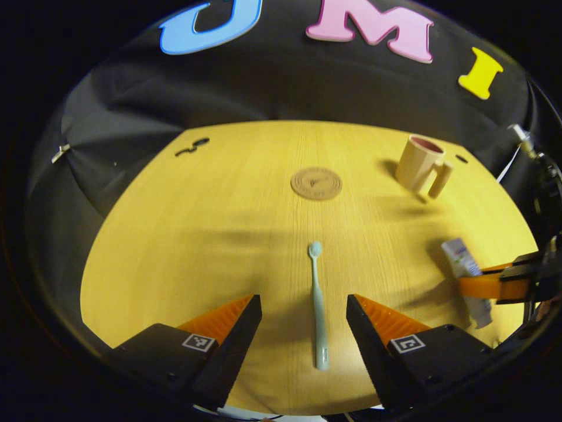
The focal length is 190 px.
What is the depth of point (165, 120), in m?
0.411
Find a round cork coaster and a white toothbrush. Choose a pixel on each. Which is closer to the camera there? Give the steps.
Round cork coaster: pixel (315, 182), depth ≈ 33.2 cm
White toothbrush: pixel (315, 248), depth ≈ 23.8 cm
Depths: 23.8 < 33.2
Closer: white toothbrush
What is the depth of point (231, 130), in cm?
49.9
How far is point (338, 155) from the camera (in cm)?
40.8
